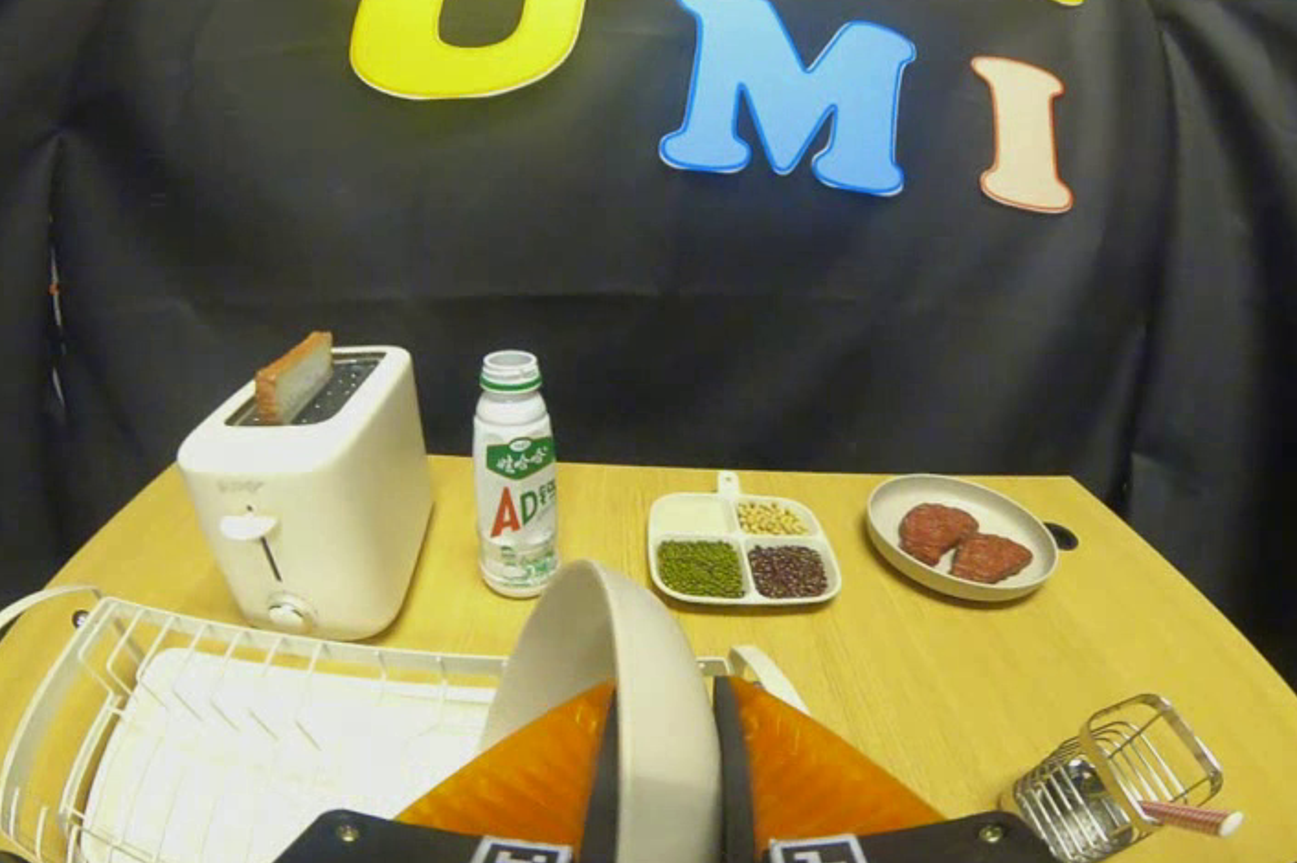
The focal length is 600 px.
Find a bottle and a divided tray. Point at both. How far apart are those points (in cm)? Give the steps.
Bottle: at (515, 474), depth ≈ 36.1 cm
Divided tray: at (743, 548), depth ≈ 50.6 cm
Difference in the image plane ≈ 17.4 cm
Depth difference = 50.6 - 36.1 = 14.5 cm
Distance = sqrt(difference in the image plane^2 + depth difference^2) = sqrt(17.4^2 + 14.5^2) = 22.6 cm
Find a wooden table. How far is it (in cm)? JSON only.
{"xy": [959, 667], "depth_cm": 39.0}
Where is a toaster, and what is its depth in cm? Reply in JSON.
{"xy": [311, 493], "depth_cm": 28.0}
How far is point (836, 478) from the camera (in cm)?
68.9
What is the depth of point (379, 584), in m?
0.339
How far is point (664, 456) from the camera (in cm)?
80.5
